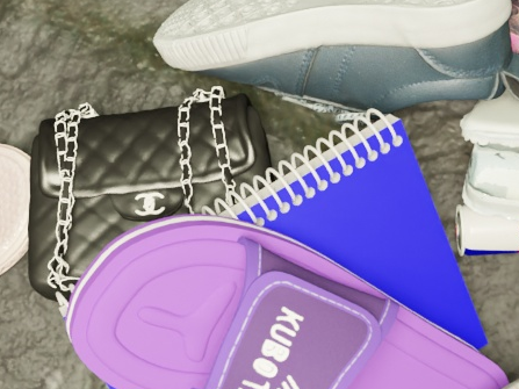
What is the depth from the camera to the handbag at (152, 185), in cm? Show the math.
Edges: (26, 256), (258, 112)
Actual size across the view ≈ 16.3 cm
Apparent size = sqrt((258 - 26)^2 + (256 - 112)^2) = 273 px
Focal length ≈ 1070 px
Distance = focal length * actual size / apparent size = 1070 * 16.3 / 273 = 63.9 cm
